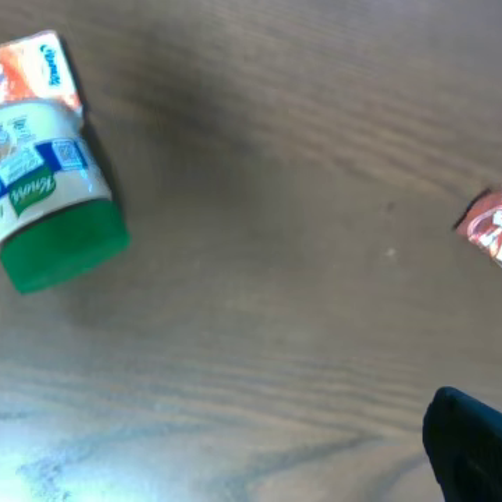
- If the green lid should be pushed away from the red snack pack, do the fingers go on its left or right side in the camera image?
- Right.
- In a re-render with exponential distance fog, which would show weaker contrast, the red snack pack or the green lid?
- The red snack pack.
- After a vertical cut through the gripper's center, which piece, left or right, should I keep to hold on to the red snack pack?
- Right.
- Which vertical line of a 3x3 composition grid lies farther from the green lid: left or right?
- Right.
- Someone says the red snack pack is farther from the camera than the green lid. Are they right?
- Yes.
